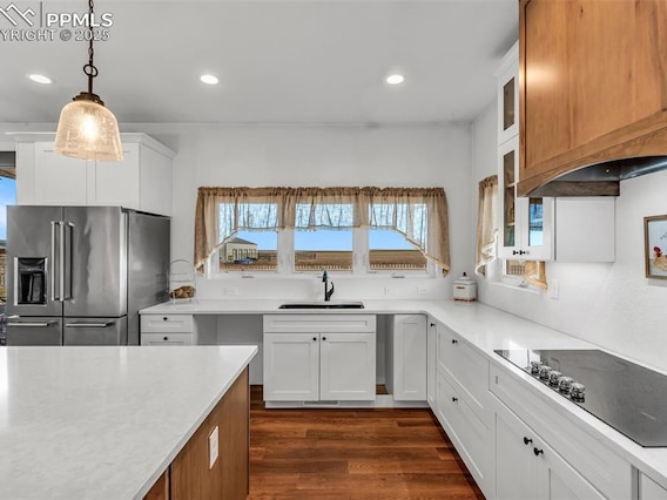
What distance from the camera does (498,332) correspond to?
2224mm

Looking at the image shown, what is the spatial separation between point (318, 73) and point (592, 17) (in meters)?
1.74

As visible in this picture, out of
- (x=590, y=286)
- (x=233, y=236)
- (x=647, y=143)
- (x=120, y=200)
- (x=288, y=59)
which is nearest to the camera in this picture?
(x=647, y=143)

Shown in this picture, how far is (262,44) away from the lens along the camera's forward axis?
7.47 ft

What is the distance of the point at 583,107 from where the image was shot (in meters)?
1.35

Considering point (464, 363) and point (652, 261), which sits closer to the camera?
point (652, 261)

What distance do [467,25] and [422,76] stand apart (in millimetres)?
636

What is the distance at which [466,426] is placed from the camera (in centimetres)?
220

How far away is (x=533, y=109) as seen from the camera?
5.68 ft

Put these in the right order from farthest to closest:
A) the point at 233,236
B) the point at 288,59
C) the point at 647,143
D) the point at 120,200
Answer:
1. the point at 233,236
2. the point at 120,200
3. the point at 288,59
4. the point at 647,143

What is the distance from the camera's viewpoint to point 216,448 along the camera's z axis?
1.37 metres

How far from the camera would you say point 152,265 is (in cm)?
344

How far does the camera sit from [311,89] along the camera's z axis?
2.93m

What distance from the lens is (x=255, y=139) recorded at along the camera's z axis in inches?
150

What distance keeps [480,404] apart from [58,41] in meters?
3.18

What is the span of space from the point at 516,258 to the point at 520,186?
496mm

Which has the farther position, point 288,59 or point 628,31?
point 288,59

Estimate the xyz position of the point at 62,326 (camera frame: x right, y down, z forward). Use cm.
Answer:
(-213, 61, 303)

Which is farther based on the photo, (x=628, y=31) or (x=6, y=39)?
(x=6, y=39)

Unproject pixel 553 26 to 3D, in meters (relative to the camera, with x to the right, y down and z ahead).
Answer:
(0.91, -0.92, 1.54)

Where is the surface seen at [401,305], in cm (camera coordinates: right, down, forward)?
(61, 51, 341)

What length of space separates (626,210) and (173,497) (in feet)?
6.90

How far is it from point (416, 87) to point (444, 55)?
49 cm
